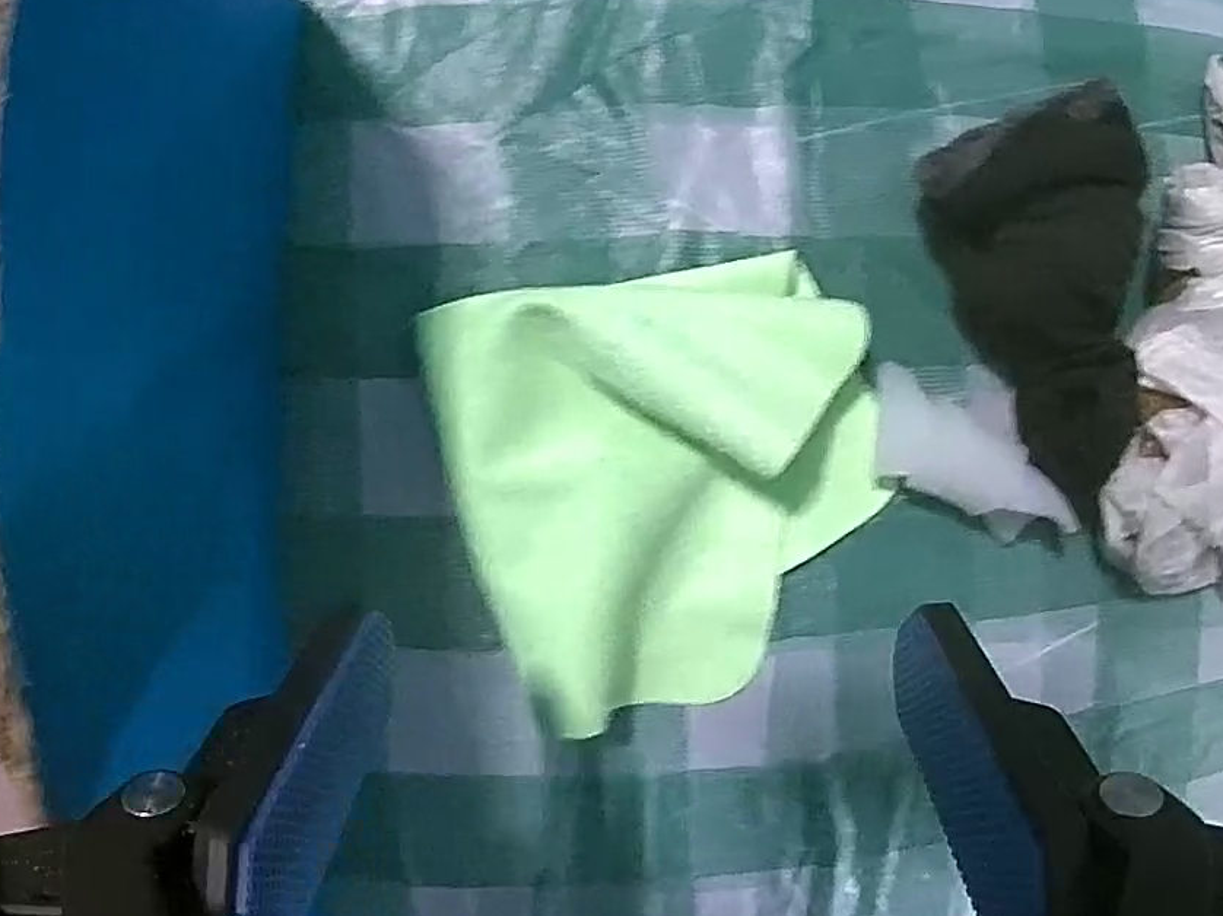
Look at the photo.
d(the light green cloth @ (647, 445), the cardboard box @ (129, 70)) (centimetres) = 12.1
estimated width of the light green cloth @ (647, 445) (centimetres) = 9.0
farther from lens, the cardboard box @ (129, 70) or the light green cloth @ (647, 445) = light green cloth
